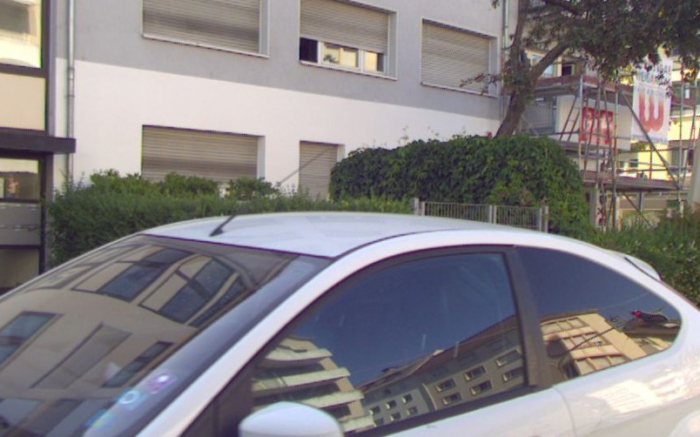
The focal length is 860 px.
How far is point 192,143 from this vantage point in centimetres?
1529

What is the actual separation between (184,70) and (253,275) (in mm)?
13080

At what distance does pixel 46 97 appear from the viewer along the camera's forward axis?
13365 mm

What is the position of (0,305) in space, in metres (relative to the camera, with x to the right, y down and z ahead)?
(-1.18, 0.28, 2.83)

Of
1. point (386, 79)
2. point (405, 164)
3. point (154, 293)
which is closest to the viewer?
point (154, 293)

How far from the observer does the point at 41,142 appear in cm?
1228

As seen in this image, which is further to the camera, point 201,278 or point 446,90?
point 446,90

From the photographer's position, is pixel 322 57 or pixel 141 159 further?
pixel 322 57

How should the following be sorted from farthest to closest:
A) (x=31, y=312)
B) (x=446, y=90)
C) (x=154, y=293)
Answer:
(x=446, y=90)
(x=31, y=312)
(x=154, y=293)

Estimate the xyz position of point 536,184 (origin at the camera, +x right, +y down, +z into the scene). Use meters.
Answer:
(2.25, -0.40, 10.67)

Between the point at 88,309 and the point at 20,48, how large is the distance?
1294 centimetres

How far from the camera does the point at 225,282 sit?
2.31 m

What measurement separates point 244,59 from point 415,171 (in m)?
5.12

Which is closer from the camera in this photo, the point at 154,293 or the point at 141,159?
the point at 154,293

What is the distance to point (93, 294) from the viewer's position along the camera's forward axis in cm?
261

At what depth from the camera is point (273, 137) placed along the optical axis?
16217 millimetres

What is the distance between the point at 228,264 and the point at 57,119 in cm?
1174

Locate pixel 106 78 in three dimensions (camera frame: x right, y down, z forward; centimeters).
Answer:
(-398, -219, 1388)

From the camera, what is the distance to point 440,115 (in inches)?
766

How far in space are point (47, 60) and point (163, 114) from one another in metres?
2.10

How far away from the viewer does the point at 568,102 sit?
67.5ft

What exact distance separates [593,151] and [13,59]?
15.0 meters

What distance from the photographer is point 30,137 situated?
1220 centimetres
